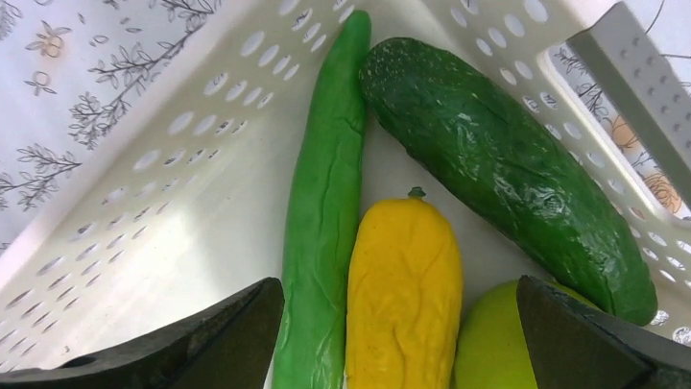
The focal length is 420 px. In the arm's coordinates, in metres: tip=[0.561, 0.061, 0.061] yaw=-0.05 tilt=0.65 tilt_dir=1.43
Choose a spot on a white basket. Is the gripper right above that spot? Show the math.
White basket: pixel (182, 192)
Where the gripper would land: (398, 284)
Offset right in the image ~ -0.090 m
Offset up in the image ~ 0.031 m
Image right, in the arm's axes = (cos(yaw), sin(yaw)) = (cos(-0.05), sin(-0.05)) = (0.999, -0.050)
Image up, in the arm's axes = (-sin(yaw), cos(yaw)) = (0.050, 0.999)
Move = offset right * image right + offset up * image up = -0.090 * (0.999, -0.050) + 0.031 * (0.050, 0.999) = (-0.088, 0.035) m
New position = tip + move = (0.561, 0.061) + (-0.088, 0.035) = (0.473, 0.096) m
Distance to move = sqrt((-0.088)**2 + 0.035**2) = 0.095 m
Lined up (within 0.02 m)? 0.095 >= 0.02, so no
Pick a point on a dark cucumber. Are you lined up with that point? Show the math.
Dark cucumber: pixel (499, 163)
Where the gripper would land: (398, 284)
Offset right in the image ~ 0.038 m
Offset up in the image ~ 0.043 m
Image right, in the arm's axes = (cos(yaw), sin(yaw)) = (cos(-0.05), sin(-0.05)) = (0.999, -0.050)
Image up, in the arm's axes = (-sin(yaw), cos(yaw)) = (0.050, 0.999)
Move = offset right * image right + offset up * image up = 0.038 * (0.999, -0.050) + 0.043 * (0.050, 0.999) = (0.040, 0.041) m
New position = tip + move = (0.561, 0.061) + (0.040, 0.041) = (0.601, 0.102) m
Distance to move = sqrt(0.040**2 + 0.041**2) = 0.057 m
Lined up (within 0.02 m)? 0.057 >= 0.02, so no
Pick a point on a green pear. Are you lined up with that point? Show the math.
Green pear: pixel (490, 376)
Where the gripper would land: (398, 284)
Offset right in the image ~ 0.036 m
Offset up in the image ~ -0.039 m
Image right, in the arm's axes = (cos(yaw), sin(yaw)) = (cos(-0.05), sin(-0.05)) = (0.999, -0.050)
Image up, in the arm's axes = (-sin(yaw), cos(yaw)) = (0.050, 0.999)
Move = offset right * image right + offset up * image up = 0.036 * (0.999, -0.050) + (-0.039) * (0.050, 0.999) = (0.034, -0.041) m
New position = tip + move = (0.561, 0.061) + (0.034, -0.041) = (0.595, 0.020) m
Distance to move = sqrt(0.034**2 + (-0.041)**2) = 0.053 m
Lined up (within 0.02 m)? 0.053 >= 0.02, so no
